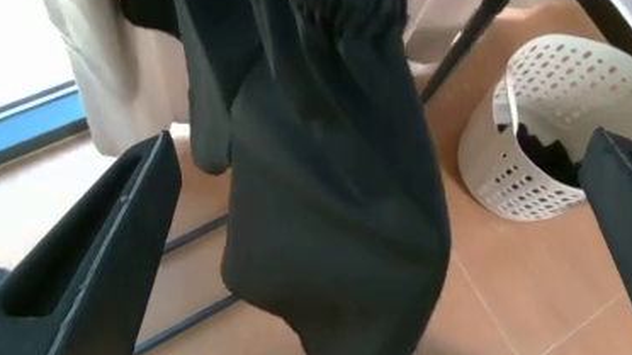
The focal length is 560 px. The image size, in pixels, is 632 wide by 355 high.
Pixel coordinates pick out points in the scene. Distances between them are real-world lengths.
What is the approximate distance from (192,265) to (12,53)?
1.824 feet

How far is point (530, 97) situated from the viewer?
4.709 feet

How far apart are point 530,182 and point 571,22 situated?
79.5 cm

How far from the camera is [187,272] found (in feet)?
4.008

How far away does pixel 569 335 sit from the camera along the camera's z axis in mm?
1313

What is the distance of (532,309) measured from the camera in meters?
1.322

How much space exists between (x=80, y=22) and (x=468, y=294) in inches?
39.98

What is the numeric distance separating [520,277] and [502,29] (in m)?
0.735

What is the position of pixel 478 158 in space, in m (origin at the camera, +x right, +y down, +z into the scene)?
(0.377, -0.043, 1.276)

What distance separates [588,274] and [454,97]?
0.576 m

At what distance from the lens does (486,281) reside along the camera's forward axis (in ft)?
4.358

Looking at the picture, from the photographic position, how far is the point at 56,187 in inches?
48.50

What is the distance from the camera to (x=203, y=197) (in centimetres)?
128.2

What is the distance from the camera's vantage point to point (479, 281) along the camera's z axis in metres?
1.325

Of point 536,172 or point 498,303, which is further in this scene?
point 498,303

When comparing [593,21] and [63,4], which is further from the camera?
[593,21]

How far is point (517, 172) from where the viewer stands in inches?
44.86

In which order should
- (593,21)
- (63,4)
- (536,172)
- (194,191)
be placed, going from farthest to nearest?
(593,21) → (194,191) → (536,172) → (63,4)

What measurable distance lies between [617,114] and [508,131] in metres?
0.426

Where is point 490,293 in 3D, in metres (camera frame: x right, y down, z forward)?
(0.419, 0.280, 1.318)

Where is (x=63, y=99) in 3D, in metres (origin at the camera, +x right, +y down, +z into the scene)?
(-0.557, -0.172, 1.244)

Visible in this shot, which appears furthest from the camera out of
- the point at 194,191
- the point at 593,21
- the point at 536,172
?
the point at 593,21
